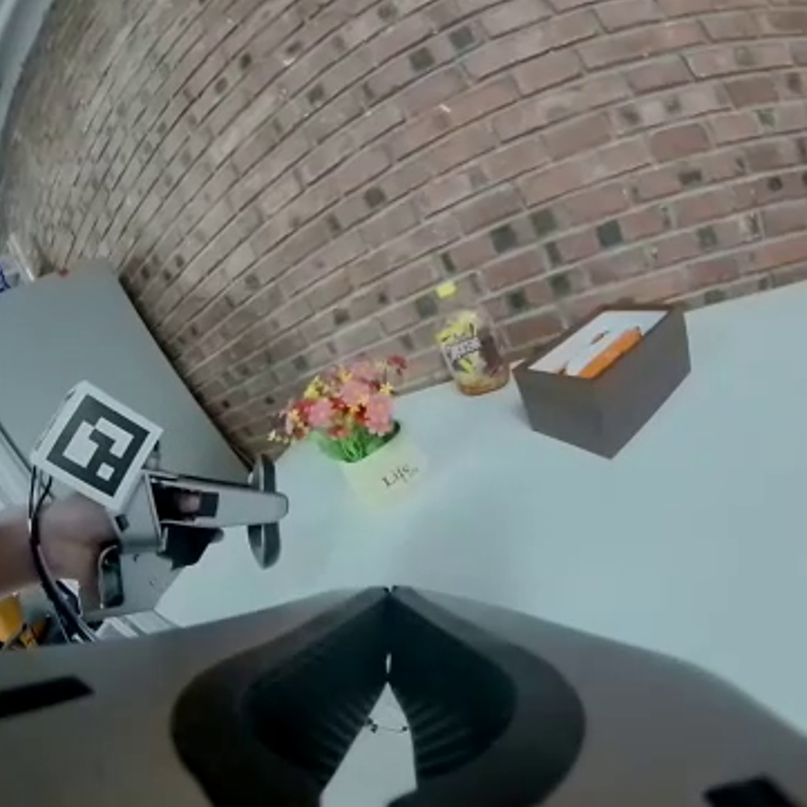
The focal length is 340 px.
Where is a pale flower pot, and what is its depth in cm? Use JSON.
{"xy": [383, 477], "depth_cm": 43.9}
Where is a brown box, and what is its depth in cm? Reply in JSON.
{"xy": [595, 414], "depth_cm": 31.3}
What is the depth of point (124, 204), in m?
0.711
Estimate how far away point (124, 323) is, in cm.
80.2
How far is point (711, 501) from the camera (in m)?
0.226
